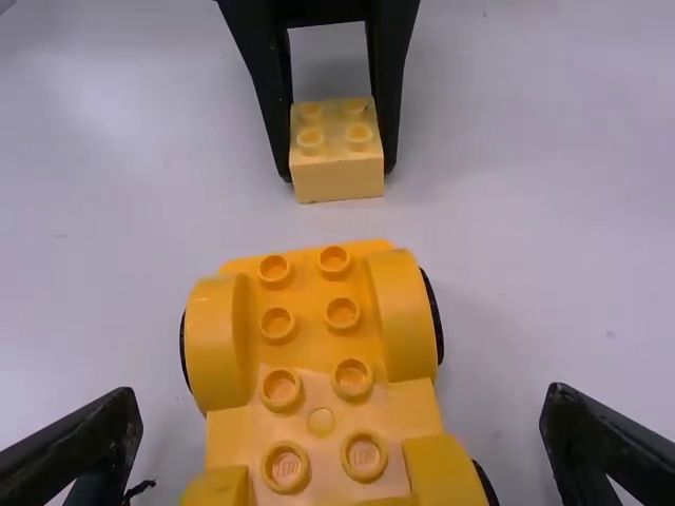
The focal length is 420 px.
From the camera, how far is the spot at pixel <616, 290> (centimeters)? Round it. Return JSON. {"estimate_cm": 12}
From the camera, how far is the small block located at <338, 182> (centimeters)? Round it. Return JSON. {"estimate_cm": 15}
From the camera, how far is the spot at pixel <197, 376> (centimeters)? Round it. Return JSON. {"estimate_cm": 9}
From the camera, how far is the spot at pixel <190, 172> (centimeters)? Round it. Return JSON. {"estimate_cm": 17}
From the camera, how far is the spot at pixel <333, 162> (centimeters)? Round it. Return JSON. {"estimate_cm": 14}
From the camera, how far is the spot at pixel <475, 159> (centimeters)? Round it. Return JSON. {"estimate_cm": 16}
